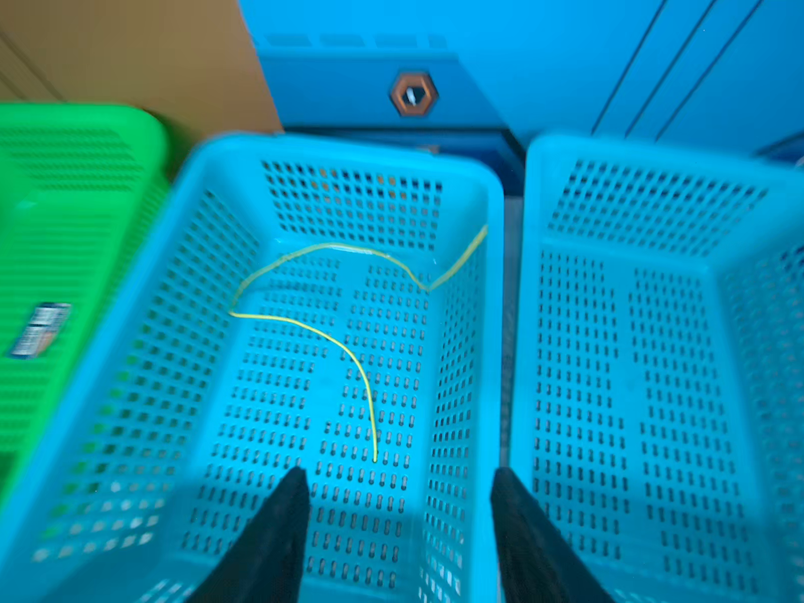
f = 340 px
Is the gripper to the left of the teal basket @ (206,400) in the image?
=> No
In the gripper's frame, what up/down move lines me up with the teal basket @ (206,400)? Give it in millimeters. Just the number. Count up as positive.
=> -124
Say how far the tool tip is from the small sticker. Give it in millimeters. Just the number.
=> 435
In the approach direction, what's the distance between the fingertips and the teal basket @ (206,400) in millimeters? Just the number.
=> 165
